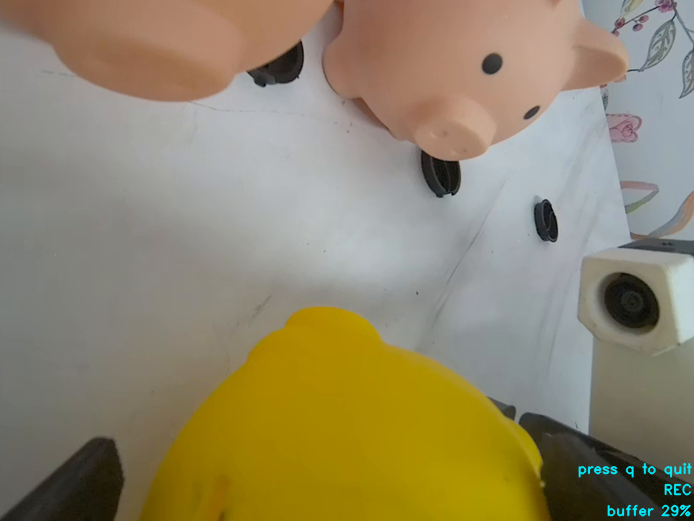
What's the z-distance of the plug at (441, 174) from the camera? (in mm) ~266 millimeters.
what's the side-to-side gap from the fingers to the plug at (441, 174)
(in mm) Right: 65 millimeters.
